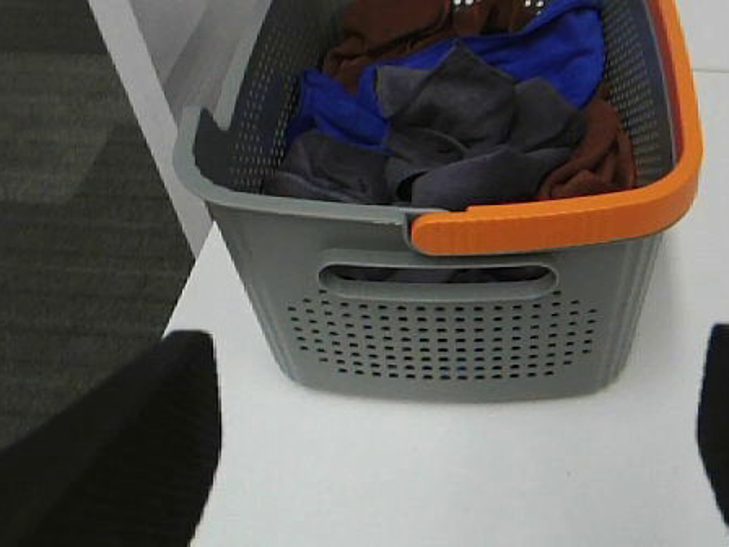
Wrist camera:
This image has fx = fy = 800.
the grey basket @ [301, 272] L/R: left
the charcoal-grey towel @ [461, 127] lateral displacement (cm; positive means left): -0.9
the grey basket @ [301, 272] distance along gripper axis (cm): 26.3
camera range to the charcoal-grey towel @ [461, 127] (cm): 52.5
